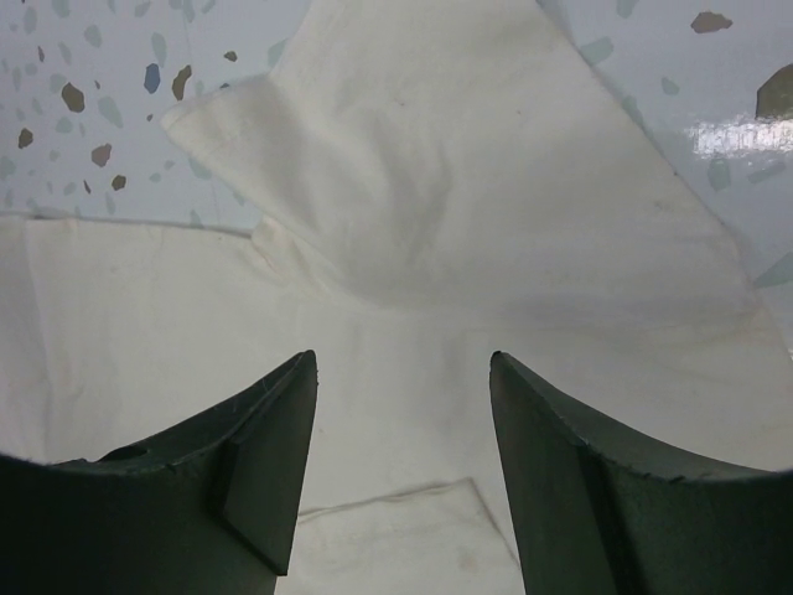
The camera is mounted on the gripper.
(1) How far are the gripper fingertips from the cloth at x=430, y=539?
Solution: 153 millimeters
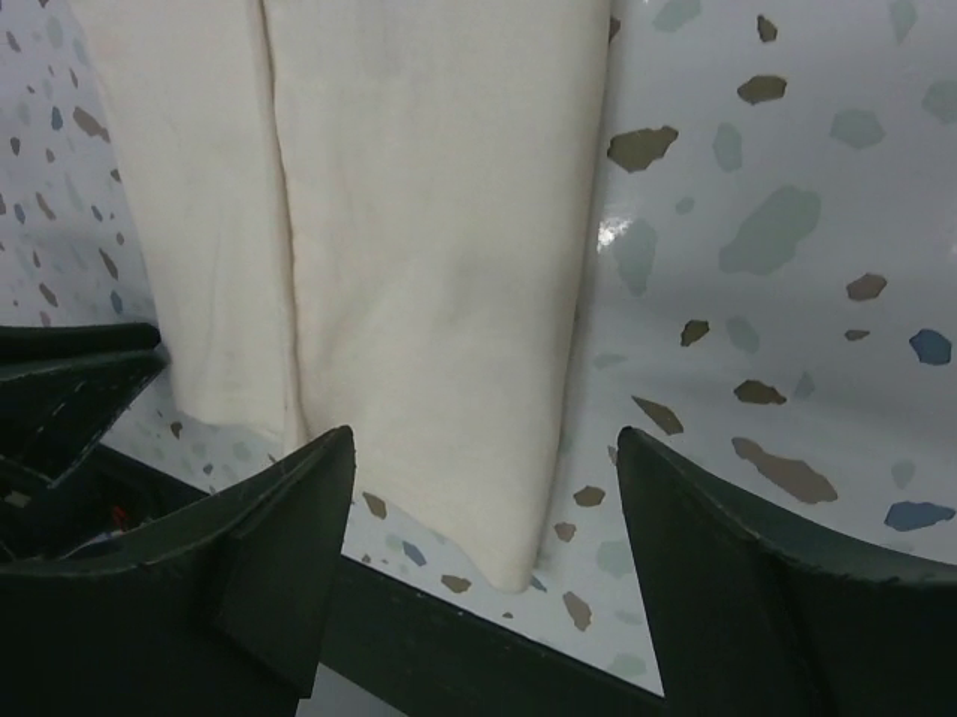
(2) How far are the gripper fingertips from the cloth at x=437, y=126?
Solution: 102 millimeters
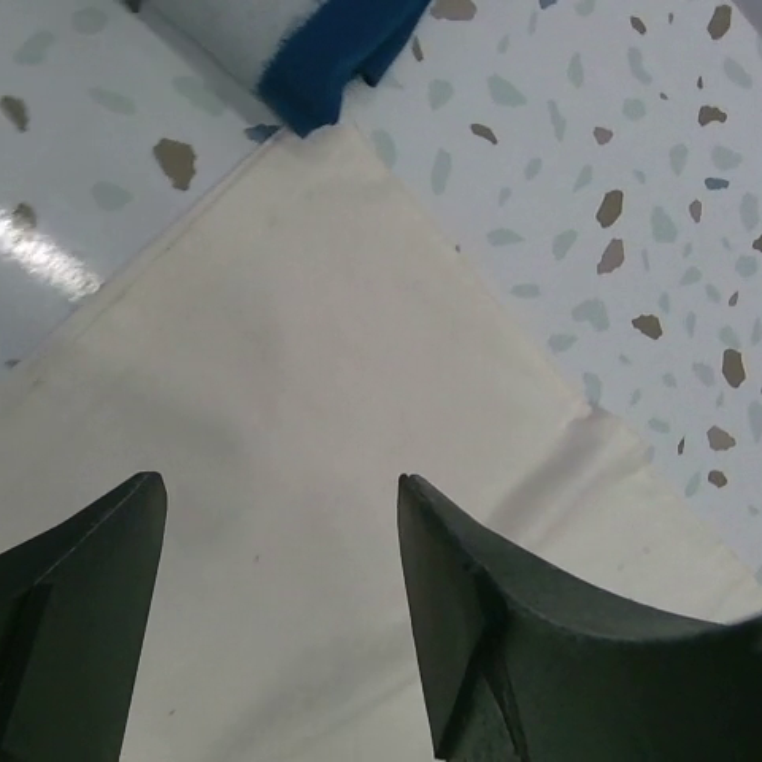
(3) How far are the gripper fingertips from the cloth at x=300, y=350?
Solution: 107 millimeters
